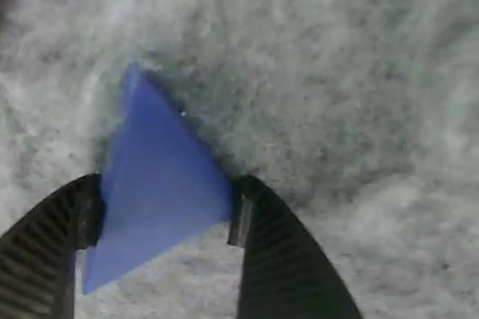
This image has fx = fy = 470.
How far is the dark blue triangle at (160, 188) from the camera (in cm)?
11.0
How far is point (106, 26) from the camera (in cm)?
9.5
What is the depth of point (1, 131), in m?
0.110
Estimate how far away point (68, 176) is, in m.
0.116
